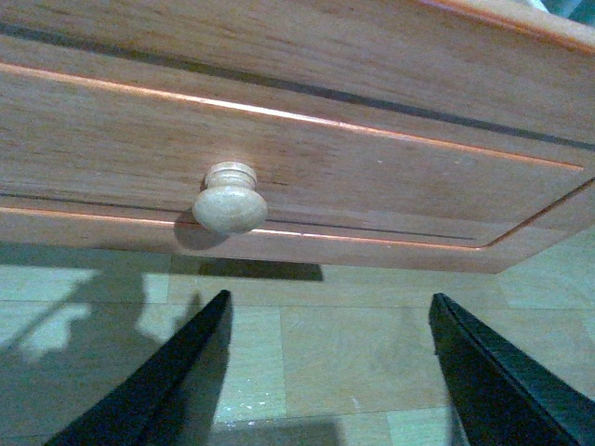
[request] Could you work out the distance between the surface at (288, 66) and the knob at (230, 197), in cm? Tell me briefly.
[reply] 4.7 centimeters
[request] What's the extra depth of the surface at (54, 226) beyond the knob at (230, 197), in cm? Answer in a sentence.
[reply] I'd say 4.9 centimeters.
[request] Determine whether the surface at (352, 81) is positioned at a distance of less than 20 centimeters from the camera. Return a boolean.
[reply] True
